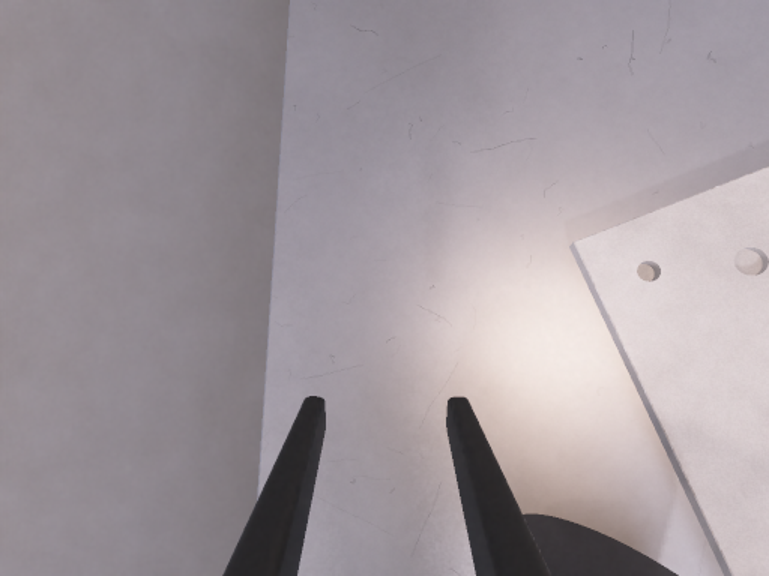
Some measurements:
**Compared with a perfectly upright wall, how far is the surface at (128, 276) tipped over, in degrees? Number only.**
0

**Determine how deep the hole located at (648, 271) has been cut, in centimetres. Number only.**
0.7

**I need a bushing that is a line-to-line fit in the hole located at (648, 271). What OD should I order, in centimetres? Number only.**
0.9

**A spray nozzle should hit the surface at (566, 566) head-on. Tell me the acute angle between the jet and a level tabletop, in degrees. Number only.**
0

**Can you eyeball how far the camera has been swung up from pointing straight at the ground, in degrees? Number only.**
16

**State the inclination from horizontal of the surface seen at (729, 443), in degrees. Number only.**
0

